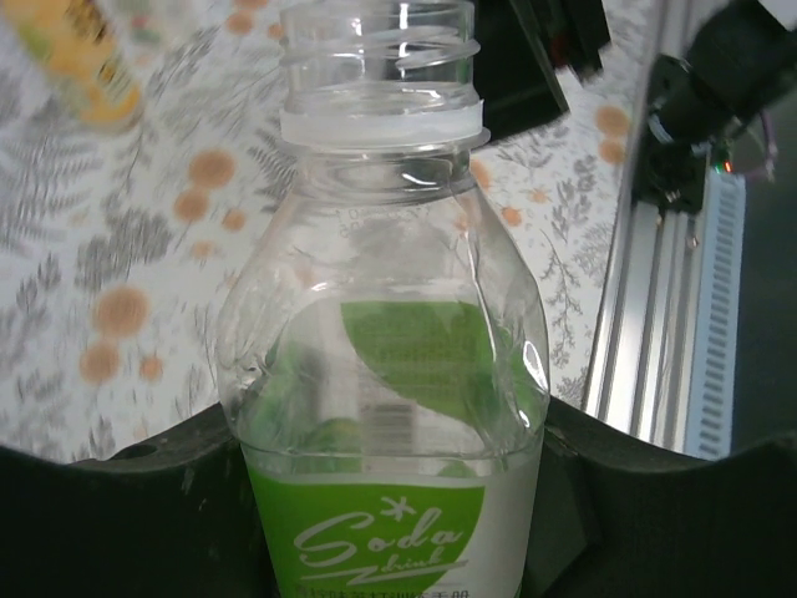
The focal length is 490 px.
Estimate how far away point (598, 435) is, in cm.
8.4
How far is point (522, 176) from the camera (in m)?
0.477
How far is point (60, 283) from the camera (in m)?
0.385
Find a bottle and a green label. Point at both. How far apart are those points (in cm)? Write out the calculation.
Bottle: at (65, 34), depth ≈ 33.8 cm
Green label: at (344, 541), depth ≈ 7.6 cm
Gap across the image ≈ 31.5 cm
Depth gap = 33.8 - 7.6 = 26.2 cm
Straight-line distance = √(gap across the image² + depth gap²) = √(31.5² + 26.2²) = 41.0 cm
